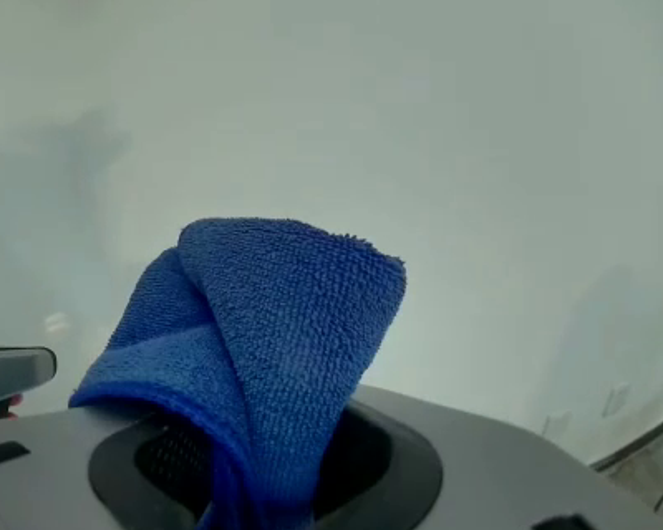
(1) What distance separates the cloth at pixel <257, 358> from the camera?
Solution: It's about 7 centimeters away.
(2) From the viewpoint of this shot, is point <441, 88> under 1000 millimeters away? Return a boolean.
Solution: true
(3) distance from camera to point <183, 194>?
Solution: The depth is 45 centimeters.
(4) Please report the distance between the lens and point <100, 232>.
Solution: Roughly 46 centimeters from the viewpoint.
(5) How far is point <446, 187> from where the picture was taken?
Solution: Maybe 43 centimeters.
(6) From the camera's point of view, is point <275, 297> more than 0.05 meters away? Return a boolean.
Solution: true
